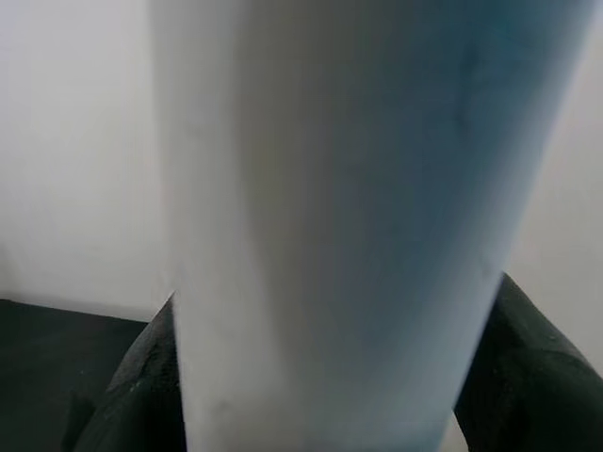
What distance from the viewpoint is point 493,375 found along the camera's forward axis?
68mm

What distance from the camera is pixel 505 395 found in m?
0.066

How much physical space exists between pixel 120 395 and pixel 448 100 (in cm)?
6.9

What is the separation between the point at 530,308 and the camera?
0.235ft

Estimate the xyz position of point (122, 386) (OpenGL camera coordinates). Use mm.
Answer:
(-31, -27, -65)

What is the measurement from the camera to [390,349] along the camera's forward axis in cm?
6.1

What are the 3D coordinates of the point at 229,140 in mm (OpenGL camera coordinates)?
(-11, 12, -55)

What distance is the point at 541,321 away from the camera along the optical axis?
6.9 centimetres

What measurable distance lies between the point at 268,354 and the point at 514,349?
4.2cm

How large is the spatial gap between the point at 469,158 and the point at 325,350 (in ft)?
0.123

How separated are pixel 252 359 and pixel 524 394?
4.5 centimetres

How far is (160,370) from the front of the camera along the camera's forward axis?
0.222 feet

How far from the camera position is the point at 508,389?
6.5 cm

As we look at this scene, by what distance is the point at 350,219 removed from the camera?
56mm

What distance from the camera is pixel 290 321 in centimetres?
6.1

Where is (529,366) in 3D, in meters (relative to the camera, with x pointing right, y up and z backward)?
(0.037, -0.023, -0.063)

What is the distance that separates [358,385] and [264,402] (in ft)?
0.053
